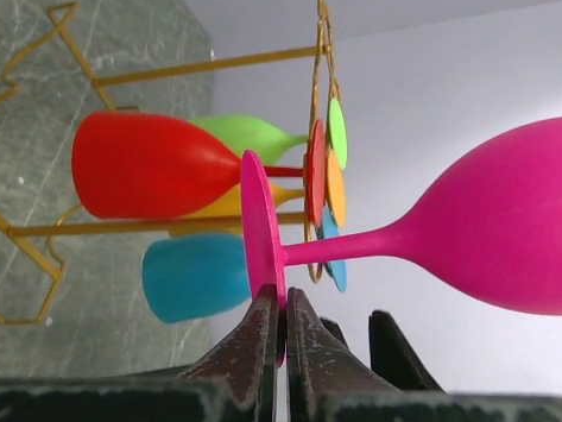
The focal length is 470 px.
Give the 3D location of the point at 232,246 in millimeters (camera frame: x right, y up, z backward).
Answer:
(-43, -32, -411)

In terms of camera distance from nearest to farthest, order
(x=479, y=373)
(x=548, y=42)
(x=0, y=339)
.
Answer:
(x=0, y=339) → (x=479, y=373) → (x=548, y=42)

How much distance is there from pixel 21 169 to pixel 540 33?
94.7 centimetres

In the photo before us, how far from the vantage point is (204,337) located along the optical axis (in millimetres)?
901

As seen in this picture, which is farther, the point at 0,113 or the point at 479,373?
the point at 479,373

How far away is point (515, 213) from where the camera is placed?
15.5 centimetres

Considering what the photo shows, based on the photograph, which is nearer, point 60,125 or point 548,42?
point 60,125

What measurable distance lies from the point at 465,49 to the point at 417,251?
91.9cm

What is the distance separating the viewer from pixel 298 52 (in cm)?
51.6

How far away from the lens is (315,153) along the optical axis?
0.317 meters

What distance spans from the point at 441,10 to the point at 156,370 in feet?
2.860

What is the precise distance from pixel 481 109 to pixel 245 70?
524mm

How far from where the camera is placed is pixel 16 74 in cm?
51.9

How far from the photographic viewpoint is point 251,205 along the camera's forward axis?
16.2 cm

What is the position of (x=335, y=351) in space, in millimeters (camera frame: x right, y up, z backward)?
(12, -30, -97)

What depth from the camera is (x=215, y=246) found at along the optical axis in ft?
1.345

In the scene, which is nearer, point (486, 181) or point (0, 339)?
point (486, 181)

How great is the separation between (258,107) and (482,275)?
94.0 cm

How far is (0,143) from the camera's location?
0.489 m

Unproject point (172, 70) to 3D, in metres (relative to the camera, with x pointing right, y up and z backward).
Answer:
(-0.126, 0.163, -0.554)

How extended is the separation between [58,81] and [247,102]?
0.534m

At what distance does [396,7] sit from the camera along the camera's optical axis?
952mm

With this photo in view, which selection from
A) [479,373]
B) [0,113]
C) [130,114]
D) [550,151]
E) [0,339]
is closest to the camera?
[550,151]
